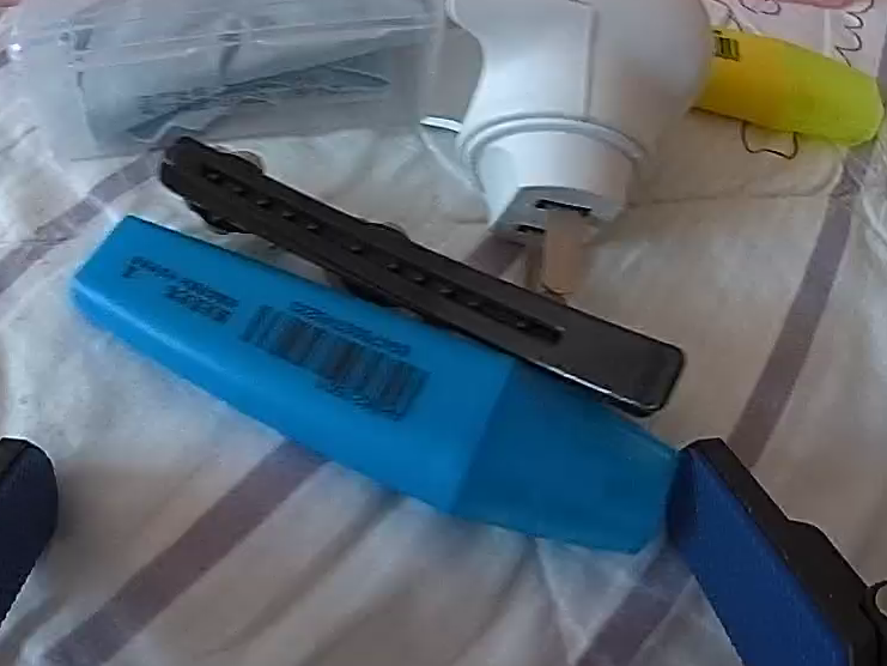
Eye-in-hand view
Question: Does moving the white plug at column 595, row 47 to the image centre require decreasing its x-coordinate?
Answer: Yes

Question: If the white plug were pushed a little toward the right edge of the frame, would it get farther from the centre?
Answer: Yes

